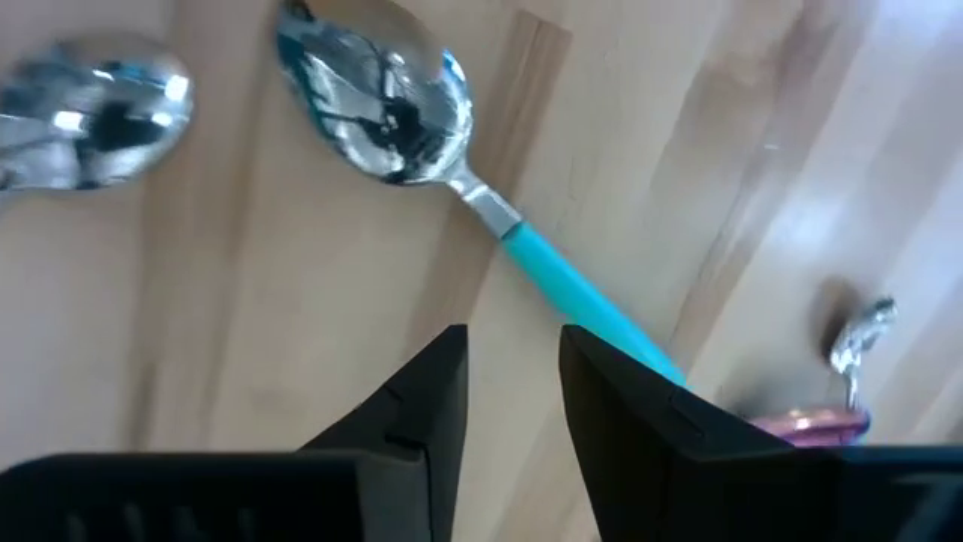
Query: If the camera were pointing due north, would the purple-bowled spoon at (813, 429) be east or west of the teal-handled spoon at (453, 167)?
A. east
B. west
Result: A.
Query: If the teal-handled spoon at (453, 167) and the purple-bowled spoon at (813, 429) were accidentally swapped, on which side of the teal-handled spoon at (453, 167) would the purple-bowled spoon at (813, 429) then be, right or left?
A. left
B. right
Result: A.
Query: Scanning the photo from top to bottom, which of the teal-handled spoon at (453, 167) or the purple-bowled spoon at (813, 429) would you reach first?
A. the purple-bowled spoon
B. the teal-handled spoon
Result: B.
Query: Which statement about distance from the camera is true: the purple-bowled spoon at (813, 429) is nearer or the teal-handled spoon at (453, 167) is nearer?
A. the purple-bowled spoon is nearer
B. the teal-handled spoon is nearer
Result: B.
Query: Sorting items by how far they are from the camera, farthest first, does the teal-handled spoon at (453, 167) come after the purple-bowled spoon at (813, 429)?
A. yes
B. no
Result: A.
